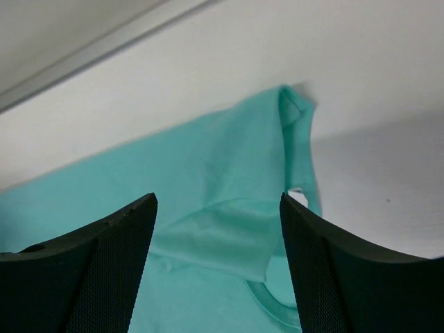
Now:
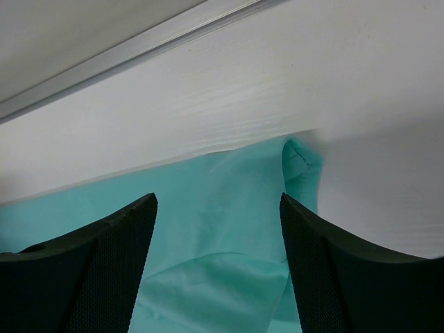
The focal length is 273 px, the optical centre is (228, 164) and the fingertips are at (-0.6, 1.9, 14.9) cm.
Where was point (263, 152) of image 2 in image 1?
[261, 103]
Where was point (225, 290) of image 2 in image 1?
[232, 231]
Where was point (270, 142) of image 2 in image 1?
[266, 93]
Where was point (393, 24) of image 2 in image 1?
out of view
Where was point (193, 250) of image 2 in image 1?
[201, 200]
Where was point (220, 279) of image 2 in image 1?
[227, 222]
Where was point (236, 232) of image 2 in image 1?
[241, 179]
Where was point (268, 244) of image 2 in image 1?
[270, 185]
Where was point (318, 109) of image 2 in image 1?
[307, 61]
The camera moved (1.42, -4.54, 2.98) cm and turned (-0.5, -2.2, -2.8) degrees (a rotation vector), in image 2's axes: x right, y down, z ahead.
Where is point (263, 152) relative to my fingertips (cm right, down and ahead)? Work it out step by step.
Match in image 1: (261, 103)
Lens distortion: small
Corrected for the turn = (261, 103) rotated by (0.5, 2.2, 2.8) degrees = (275, 102)
Disparity in y = 102 - 152 = -50 px
Pixels from centre = 102 - 164 = -62 px
Depth = (focal length × move down - pixels from centre × move ahead) / disparity = (273 × (-4.54) - (-62) × 2.98) / (-50) = (-1239.42 - (-184.76)) / (-50) = -1054.66 / (-50) = 21.1 cm
Right of the camera = (x - centre x) × depth / focal length = (263 - 228) × 21.1 / 273 = 2.7 cm
Down from the camera = (y - centre y) × depth / focal length = (152 - 164) × 21.1 / 273 = -0.9 cm
From the fingertips = (right, down, depth) - fingertips = (2.7, -0.9, 21.1) - (-0.6, 1.9, 14.9) = (3.3, -2.8, 6.2) cm
Would the fingertips close on that exact spot? no
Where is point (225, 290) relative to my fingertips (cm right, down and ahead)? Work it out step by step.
Match in image 1: (232, 231)
Lens distortion: small
Corrected for the turn = (232, 231) rotated by (0.5, 2.2, 2.8) degrees = (239, 229)
Disparity in y = 229 - 290 = -61 px
Pixels from centre = 229 - 164 = 65 px
Depth = (focal length × move down - pixels from centre × move ahead) / disparity = (273 × (-4.54) - 65 × 2.98) / (-61) = (-1239.42 - 193.7) / (-61) = -1433.12 / (-61) = 23.5 cm
Right of the camera = (x - centre x) × depth / focal length = (225 - 228) × 23.5 / 273 = -0.3 cm
Down from the camera = (y - centre y) × depth / focal length = (290 - 164) × 23.5 / 273 = 10.8 cm
From the fingertips = (right, down, depth) - fingertips = (-0.3, 10.8, 23.5) - (-0.6, 1.9, 14.9) = (0.3, 8.9, 8.6) cm
Would the fingertips close on that exact spot? no
